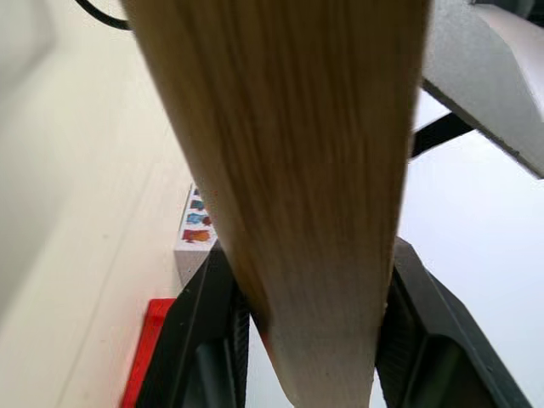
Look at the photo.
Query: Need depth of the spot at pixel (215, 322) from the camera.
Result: 2 inches.
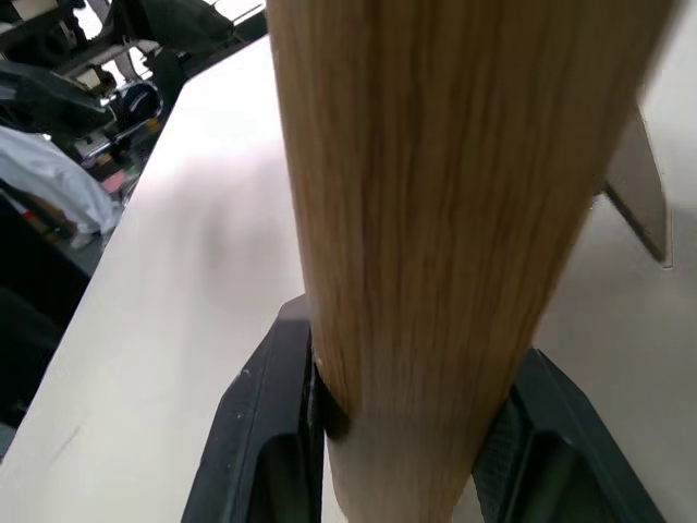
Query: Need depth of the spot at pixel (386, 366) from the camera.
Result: 2 inches.
